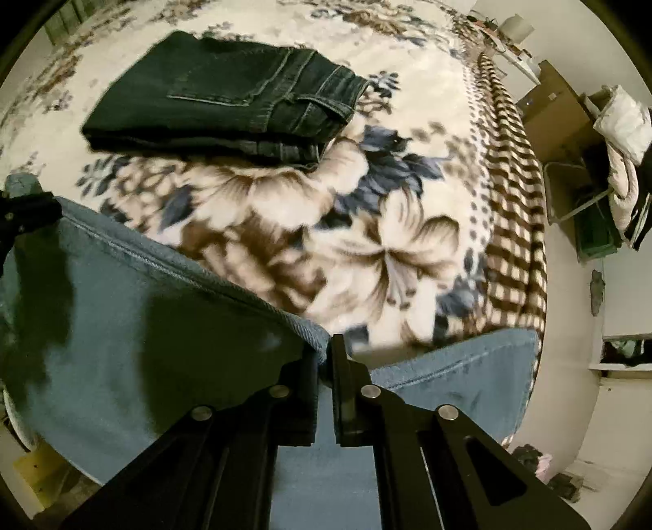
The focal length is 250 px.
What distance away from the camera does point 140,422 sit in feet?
0.334

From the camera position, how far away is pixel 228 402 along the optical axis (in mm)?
116

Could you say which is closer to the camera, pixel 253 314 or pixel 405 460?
pixel 405 460

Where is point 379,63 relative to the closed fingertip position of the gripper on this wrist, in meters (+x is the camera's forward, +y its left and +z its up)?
(0.141, -0.078, 0.356)

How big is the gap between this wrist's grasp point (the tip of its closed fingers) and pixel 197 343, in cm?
7.0

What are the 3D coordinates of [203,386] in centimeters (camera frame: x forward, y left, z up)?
(11.4, 6.7, -6.0)

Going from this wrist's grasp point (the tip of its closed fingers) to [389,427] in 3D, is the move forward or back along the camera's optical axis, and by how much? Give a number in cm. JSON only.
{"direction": "back", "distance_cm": 7.4}

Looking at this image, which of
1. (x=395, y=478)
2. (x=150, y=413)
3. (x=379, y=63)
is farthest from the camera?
(x=379, y=63)

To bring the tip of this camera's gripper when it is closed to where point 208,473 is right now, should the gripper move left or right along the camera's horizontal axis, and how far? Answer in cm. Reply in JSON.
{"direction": "left", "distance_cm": 3.0}

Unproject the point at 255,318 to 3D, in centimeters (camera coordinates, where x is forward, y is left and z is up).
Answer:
(12.4, 3.7, -2.2)

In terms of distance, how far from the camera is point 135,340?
0.108 m

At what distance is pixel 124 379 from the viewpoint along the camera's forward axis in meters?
0.103

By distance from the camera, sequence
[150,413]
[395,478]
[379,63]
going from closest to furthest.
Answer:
[395,478] < [150,413] < [379,63]

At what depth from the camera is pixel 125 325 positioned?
10.7cm

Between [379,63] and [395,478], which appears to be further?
[379,63]

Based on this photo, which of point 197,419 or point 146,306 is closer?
point 197,419

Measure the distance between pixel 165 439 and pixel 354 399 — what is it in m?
0.058

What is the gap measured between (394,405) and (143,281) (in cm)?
13.5

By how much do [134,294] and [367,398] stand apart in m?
0.130

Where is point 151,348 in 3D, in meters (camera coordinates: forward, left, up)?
(0.110, 0.097, -0.040)

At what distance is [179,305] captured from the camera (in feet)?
0.380

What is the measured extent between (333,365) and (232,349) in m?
0.059

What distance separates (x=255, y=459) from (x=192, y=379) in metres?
0.090

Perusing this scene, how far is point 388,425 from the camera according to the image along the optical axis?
5.6 centimetres

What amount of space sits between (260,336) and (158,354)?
0.061 m

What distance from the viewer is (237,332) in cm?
12.1

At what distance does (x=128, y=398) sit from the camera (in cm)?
10.2
